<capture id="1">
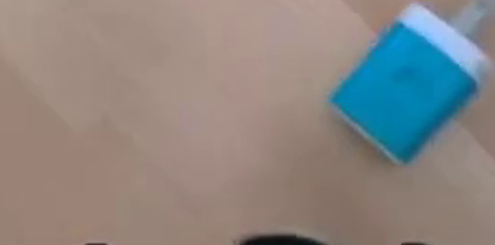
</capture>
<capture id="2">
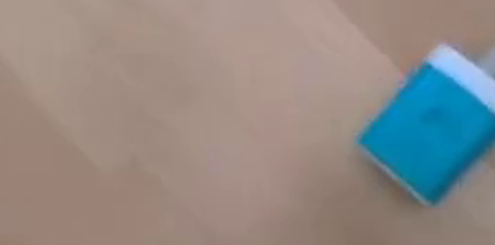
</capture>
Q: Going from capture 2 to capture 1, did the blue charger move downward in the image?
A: no
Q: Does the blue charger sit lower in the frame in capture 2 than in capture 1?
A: yes
